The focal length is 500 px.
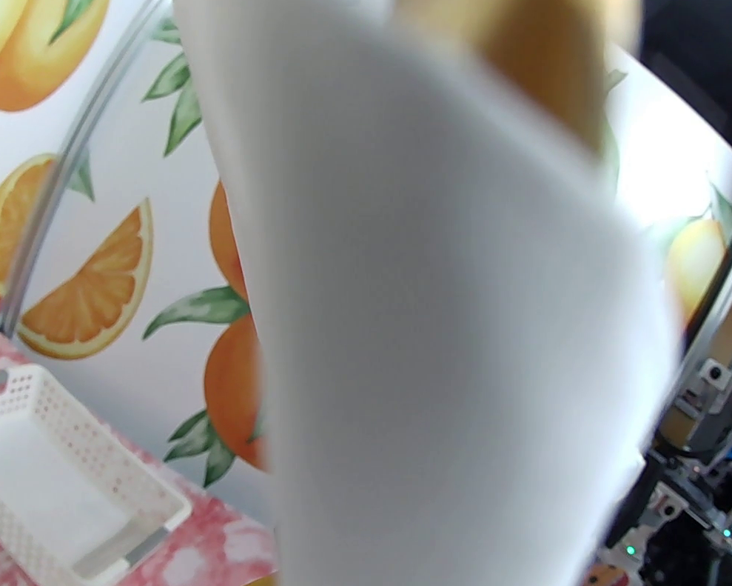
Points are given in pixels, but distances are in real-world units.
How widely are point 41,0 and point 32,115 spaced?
183mm

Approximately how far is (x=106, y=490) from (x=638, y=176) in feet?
2.857

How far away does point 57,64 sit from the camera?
532mm

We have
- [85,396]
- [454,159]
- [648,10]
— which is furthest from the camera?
[648,10]

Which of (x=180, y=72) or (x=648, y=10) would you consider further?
(x=648, y=10)

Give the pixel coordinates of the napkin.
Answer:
[423, 321]

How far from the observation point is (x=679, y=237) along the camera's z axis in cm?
67.2

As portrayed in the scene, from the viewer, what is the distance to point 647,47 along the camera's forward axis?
2644 millimetres

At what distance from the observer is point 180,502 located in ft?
1.689

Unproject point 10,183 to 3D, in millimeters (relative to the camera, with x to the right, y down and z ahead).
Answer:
(-528, -169, 578)

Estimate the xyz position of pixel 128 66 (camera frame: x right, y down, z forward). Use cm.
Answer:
(-38.0, -36.4, 66.4)

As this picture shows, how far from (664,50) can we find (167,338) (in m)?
3.395

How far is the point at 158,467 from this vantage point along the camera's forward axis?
26.26 inches

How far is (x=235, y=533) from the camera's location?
632 mm

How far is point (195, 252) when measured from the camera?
70.4cm

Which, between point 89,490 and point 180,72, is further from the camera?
point 180,72

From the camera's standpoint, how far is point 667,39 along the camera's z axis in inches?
96.39

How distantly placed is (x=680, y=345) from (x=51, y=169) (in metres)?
1.053
